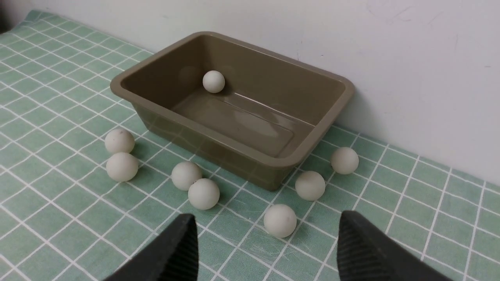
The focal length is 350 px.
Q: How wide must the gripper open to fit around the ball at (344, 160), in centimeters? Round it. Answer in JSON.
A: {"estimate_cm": 3}
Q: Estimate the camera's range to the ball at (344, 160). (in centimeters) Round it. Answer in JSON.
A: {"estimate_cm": 43}
